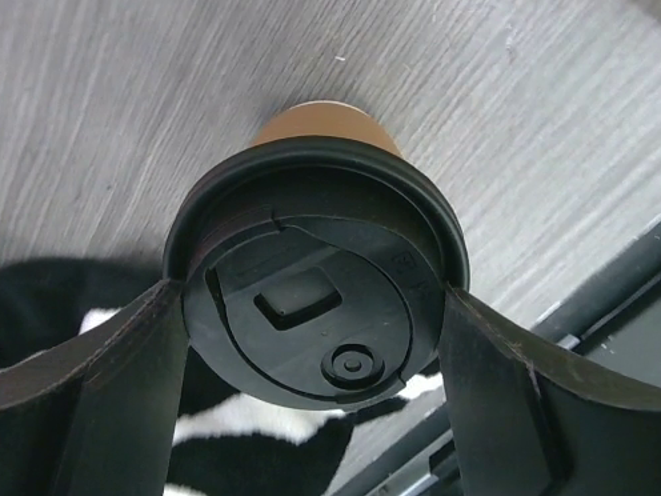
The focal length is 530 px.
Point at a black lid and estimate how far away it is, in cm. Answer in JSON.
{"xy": [313, 250], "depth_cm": 12.8}
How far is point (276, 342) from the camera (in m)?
0.144
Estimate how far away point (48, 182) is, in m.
0.259
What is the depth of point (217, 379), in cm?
26.3
